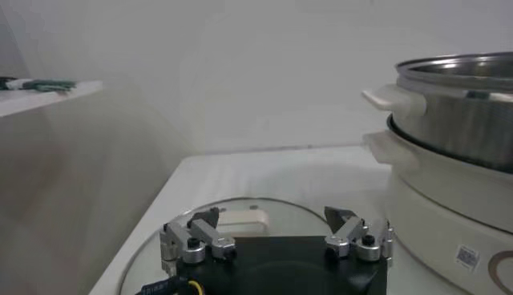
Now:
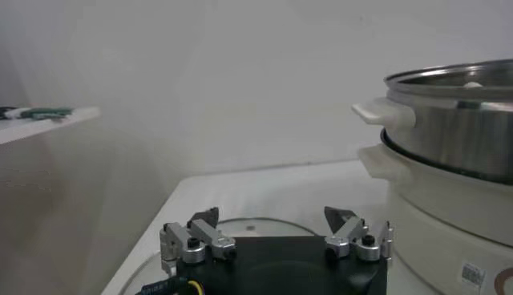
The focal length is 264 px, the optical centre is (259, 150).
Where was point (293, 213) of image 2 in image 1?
[295, 195]
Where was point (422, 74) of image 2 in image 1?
[433, 62]
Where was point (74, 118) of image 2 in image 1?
[79, 91]
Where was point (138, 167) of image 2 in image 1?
[140, 144]
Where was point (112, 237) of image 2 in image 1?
[113, 212]
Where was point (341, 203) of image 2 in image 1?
[342, 187]
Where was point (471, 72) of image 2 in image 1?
[481, 63]
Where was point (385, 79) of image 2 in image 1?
[396, 66]
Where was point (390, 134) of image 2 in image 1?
[397, 120]
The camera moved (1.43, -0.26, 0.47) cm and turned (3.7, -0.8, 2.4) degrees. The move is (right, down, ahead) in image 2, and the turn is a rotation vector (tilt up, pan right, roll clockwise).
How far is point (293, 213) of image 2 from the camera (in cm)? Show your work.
Same point in image 1: (295, 195)
Lens distortion: small
With the camera's turn undone = (295, 195) rotated by (-3.7, 0.8, -2.4) degrees = (302, 211)
Parallax in x = 302 - 293 = 9 px, too small to triangulate
Estimated depth ~ 46.3 cm
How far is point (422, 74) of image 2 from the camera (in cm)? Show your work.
Same point in image 1: (433, 62)
Lens distortion: small
With the camera's turn undone = (433, 62) rotated by (-3.7, 0.8, -2.4) degrees = (431, 73)
Parallax in x = 431 - 422 = 9 px, too small to triangulate
Estimated depth ~ 36.9 cm
